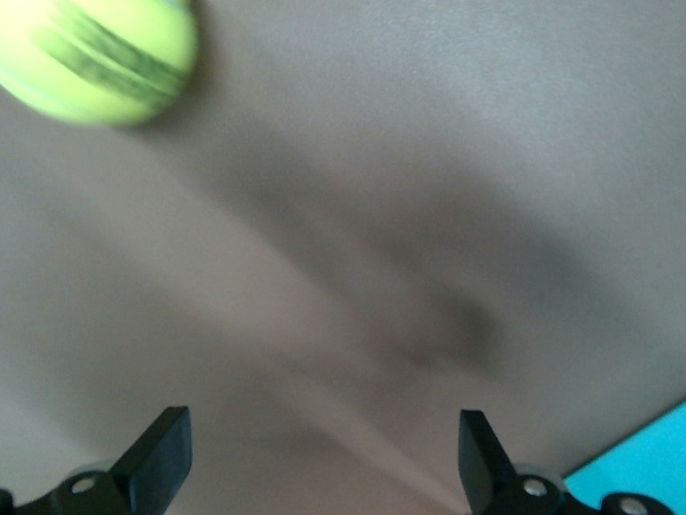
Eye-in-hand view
Tell me which of the ball at <91, 44> and the bin at <674, 458> is more distant from the lens.
bin
The point at <328, 470> — depth? Give it in inches. Number only.
9.4
How much distance separates the camera from the point at <250, 128>? Give it in inches. Number only.
7.4
Give an estimate of the distance between the bin at <674, 458> and the point at <328, 470>. Give it in inches. Number only.
6.3
From where this photo was taken, how far away is the point at <74, 46>? Give it in inches. Number only.
6.1
What's the depth of the point at <568, 494> in this frame? Give it in inches. Number only.
4.1
